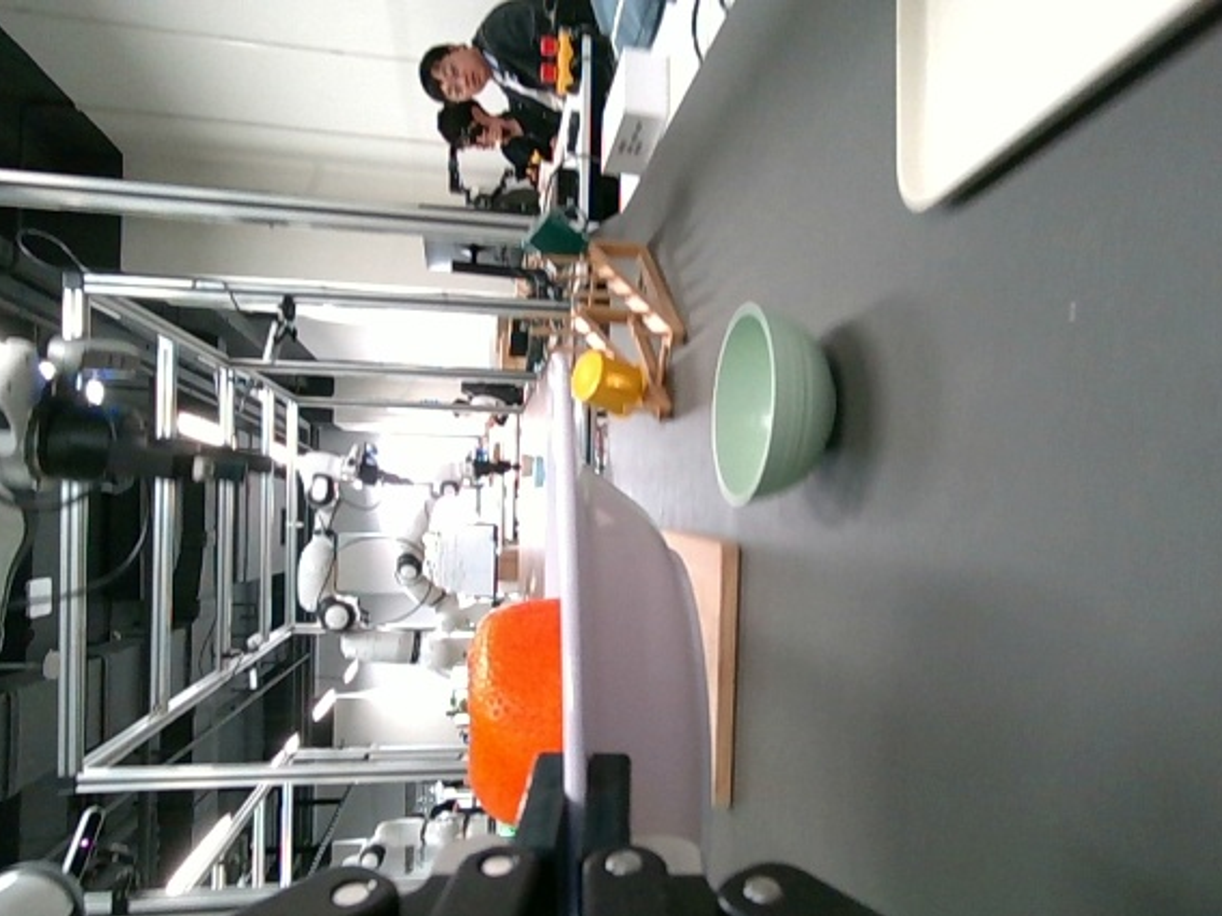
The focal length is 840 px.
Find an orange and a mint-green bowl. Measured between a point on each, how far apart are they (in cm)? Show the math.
Orange: pixel (516, 651), depth ≈ 20.8 cm
Mint-green bowl: pixel (774, 386), depth ≈ 51.0 cm
Gap across the image ≈ 16.6 cm
Depth gap = 51.0 - 20.8 = 30.2 cm
Total distance = √(gap across the image² + depth gap²) = √(16.6² + 30.2²) = 34.5 cm
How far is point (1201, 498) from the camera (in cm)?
26.9
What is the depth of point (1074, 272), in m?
0.330
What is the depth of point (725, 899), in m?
0.110
